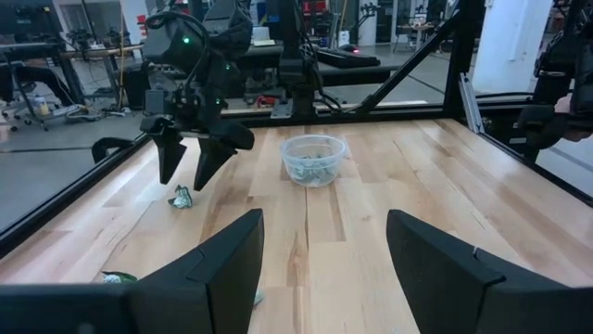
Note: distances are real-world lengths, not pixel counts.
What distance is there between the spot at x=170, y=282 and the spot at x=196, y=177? 39.2 cm
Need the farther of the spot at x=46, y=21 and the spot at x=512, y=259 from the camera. the spot at x=46, y=21
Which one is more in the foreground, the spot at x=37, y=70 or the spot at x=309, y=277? the spot at x=309, y=277
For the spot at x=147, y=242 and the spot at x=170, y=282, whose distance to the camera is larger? the spot at x=147, y=242
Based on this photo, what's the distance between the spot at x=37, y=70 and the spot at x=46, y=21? 55.1 cm
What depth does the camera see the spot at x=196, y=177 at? 43.1 cm
